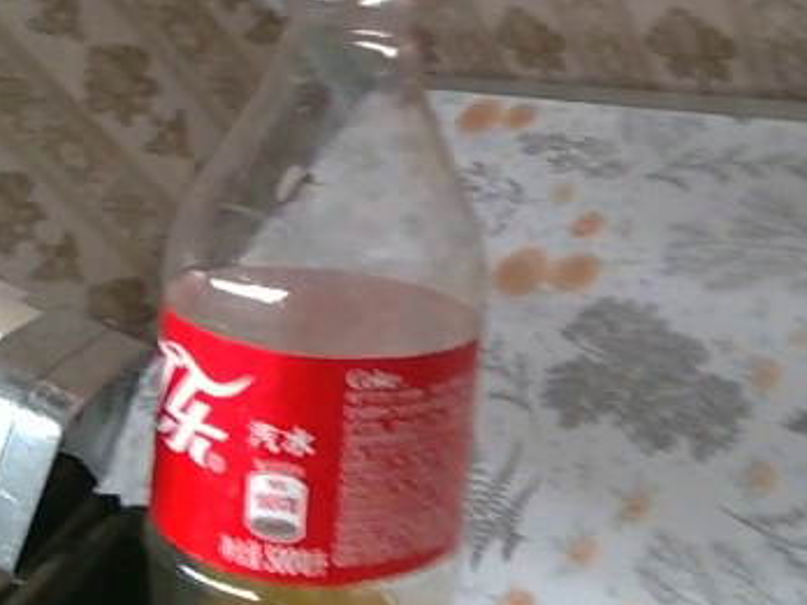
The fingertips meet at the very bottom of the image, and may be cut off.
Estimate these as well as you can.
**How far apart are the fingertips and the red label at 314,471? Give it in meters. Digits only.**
0.066

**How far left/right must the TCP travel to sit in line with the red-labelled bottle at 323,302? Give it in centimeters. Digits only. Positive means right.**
-1.5

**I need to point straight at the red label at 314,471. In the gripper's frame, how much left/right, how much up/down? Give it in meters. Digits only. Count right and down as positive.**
-0.017, 0.028

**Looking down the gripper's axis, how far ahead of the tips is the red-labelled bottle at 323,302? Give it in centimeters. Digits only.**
6.8

